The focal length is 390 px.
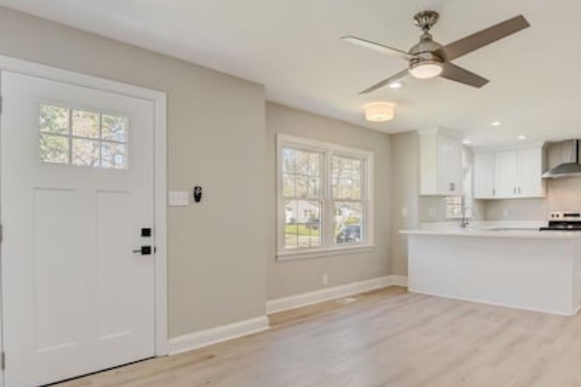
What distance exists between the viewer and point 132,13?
2.91 meters

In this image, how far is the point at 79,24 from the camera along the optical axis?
312 centimetres

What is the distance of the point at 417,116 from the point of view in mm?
5352

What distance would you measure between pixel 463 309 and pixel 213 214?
319cm

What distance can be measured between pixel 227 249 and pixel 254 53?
183cm

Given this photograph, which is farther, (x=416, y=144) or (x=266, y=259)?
(x=416, y=144)

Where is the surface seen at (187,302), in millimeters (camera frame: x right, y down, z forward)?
(-904, 990, 3571)

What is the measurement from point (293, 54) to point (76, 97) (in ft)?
5.60

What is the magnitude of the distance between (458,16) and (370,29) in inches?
24.7

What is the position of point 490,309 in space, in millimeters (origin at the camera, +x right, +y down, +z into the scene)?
(2495, 1438, 4448)

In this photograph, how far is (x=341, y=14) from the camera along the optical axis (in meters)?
2.74

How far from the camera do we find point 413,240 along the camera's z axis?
223 inches

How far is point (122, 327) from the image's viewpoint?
322 cm

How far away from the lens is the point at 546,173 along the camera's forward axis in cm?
672

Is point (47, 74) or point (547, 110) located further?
point (547, 110)

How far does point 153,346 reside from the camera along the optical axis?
3.36 metres

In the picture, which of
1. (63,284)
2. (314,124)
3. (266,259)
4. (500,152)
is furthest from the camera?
(500,152)

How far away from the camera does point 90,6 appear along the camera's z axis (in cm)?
285

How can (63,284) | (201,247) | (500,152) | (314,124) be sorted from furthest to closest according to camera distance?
(500,152) > (314,124) > (201,247) > (63,284)

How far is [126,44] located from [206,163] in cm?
113

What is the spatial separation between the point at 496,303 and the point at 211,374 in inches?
144

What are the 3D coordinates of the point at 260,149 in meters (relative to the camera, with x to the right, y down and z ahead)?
(-0.29, -0.46, 4.20)

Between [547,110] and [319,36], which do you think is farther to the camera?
[547,110]
